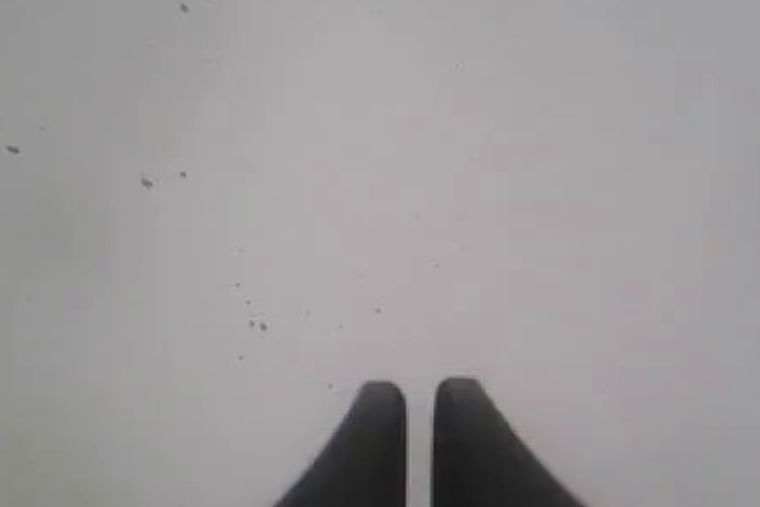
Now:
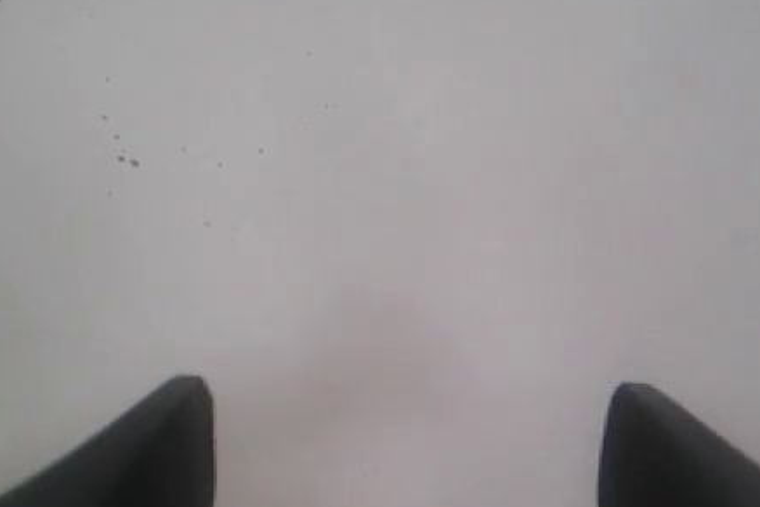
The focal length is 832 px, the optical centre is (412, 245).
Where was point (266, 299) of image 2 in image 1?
hidden
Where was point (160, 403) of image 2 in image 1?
on the gripper
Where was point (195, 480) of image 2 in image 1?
on the gripper
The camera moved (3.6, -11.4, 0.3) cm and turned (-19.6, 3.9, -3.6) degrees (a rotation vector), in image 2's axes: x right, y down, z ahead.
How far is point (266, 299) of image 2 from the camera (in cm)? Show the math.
Same point in image 1: hidden, so can't triangulate
Estimated depth ≈ 70.0 cm
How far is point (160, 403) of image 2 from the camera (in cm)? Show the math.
Same point in image 1: it moves with the camera, so can't triangulate
Estimated depth ≈ 10.5 cm
